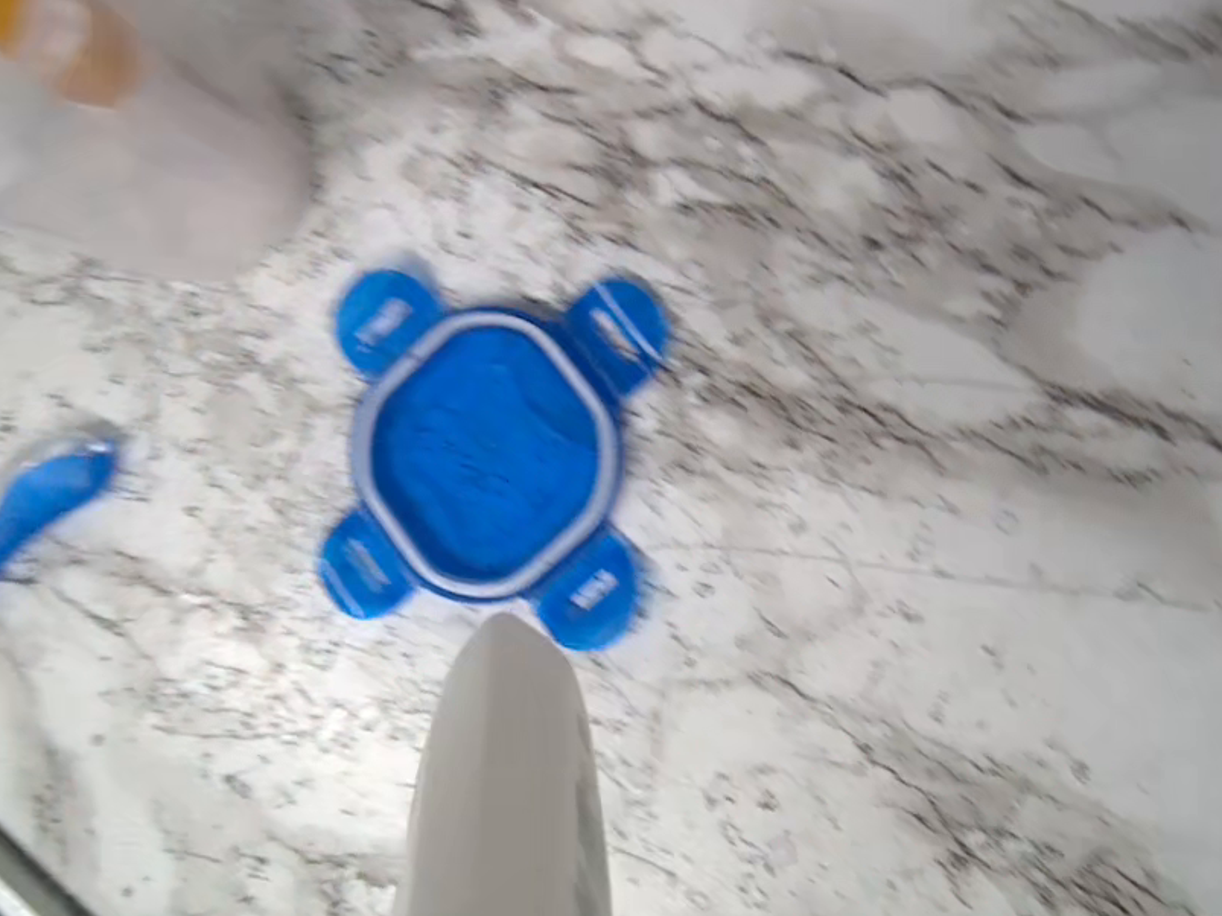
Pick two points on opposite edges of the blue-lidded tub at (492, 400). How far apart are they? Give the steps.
True size ~ 8.6 cm
Edges: (352, 446), (621, 465)
Size in pixels = sqrt((621 - 352)**2 + (465 - 446)**2) = 270 px
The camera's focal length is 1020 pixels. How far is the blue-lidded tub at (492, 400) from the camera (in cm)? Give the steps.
Depth = focal length * true size / size in pixels = 1020 * 8.6 / 270 = 32.5 cm
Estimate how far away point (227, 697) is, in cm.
34.7
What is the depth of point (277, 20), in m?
0.35
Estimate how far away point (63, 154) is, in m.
0.24
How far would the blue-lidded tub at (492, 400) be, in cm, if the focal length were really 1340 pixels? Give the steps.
Depth = focal length * true size / size in pixels = 1340 * 8.6 / 270 = 42.7 cm
